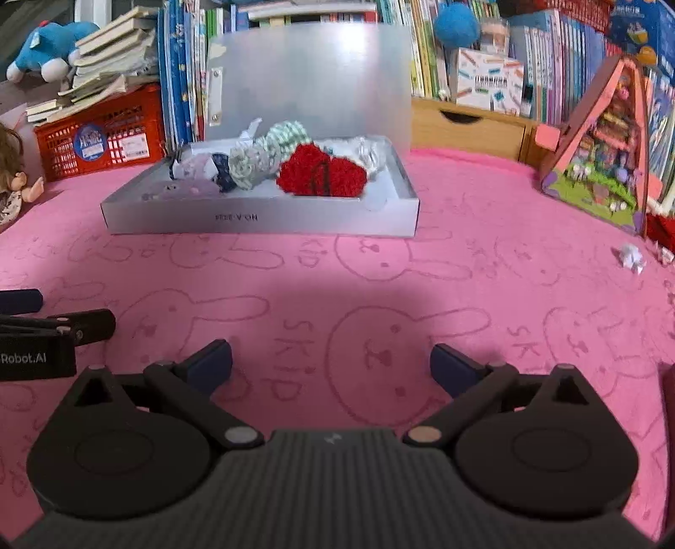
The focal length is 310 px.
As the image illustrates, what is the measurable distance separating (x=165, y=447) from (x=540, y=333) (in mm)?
207

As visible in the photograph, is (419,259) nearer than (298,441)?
No

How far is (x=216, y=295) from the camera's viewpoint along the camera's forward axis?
19.6 centimetres

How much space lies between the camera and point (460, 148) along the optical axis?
448 millimetres

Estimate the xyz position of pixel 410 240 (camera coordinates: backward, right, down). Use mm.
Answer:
(-256, 63, -24)

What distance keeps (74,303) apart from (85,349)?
0.195ft

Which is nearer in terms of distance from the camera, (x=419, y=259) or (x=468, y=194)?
(x=419, y=259)

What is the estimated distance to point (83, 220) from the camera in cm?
29.7

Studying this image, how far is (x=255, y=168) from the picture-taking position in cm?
32.1

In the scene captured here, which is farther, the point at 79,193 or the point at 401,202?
the point at 79,193

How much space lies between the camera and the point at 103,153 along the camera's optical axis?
18.15 inches

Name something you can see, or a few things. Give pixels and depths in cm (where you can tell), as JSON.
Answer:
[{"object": "pink toy house", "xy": [603, 156]}, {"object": "grey flat box", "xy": [262, 220], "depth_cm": 24.8}, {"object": "green checked scrunchie", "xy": [270, 150], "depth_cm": 32.1}, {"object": "crumpled paper scrap", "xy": [631, 256]}, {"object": "red fluffy hair tie", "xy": [323, 176]}, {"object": "wooden drawer", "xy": [468, 123], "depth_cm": 42.9}]

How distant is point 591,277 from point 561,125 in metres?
0.381

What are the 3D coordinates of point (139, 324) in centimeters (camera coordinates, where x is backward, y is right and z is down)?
(-17.2, -12.6, 3.5)

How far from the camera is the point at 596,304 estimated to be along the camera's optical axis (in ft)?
0.619

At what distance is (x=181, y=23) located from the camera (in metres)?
0.346

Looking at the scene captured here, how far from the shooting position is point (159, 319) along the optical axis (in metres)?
0.177

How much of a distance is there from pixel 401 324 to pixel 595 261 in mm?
236
